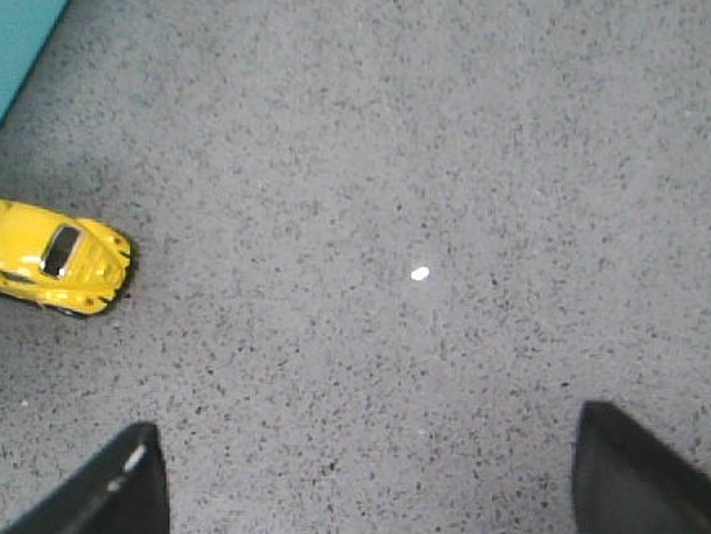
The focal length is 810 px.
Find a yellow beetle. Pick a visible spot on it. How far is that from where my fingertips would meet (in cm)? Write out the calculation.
Where the fingertips would meet: at (382, 474), depth: about 11.7 cm
Yellow beetle: at (28, 252), depth: about 38.2 cm
Forward = object depth - fingertip depth = 38.2 - 11.7 = 26.5 cm
Right of the fingertips: about -15.9 cm
Down from the fingertips: about -3.1 cm
Distance = sqrt(forward^2 + right^2 + down^2) = sqrt(26.5^2 + (-15.9)^2 + (-3.1)^2) = 31.1 cm
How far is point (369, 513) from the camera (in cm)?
33.2
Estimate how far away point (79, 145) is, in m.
0.453
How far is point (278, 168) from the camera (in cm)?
41.7
